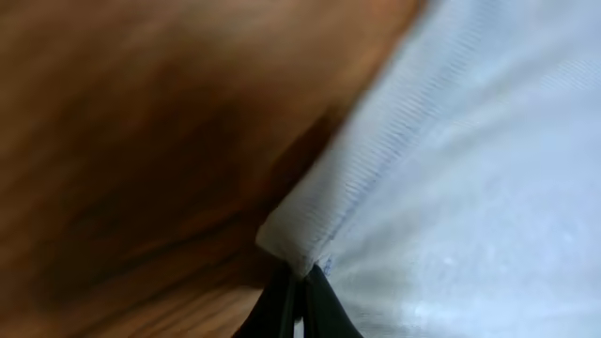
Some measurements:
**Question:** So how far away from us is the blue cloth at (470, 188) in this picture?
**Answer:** 99 mm

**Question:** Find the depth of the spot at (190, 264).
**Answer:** 90 mm

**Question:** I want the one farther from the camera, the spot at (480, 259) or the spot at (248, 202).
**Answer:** the spot at (480, 259)

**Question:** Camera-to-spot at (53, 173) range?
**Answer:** 77 mm

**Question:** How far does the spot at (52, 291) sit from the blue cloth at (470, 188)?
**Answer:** 129 mm

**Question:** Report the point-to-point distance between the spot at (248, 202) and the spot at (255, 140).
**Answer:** 18 mm

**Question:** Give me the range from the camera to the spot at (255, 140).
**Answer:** 84 mm

